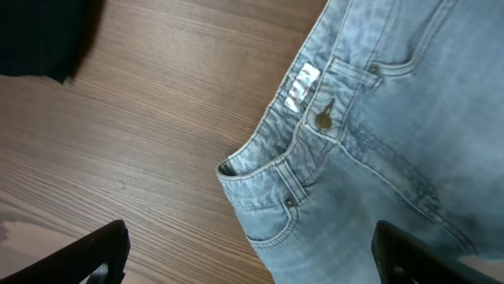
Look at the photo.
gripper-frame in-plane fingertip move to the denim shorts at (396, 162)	right 16.0 cm, down 7.1 cm
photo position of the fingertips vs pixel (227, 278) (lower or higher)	higher
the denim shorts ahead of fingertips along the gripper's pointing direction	17.3 cm
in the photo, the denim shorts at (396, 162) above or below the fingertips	above
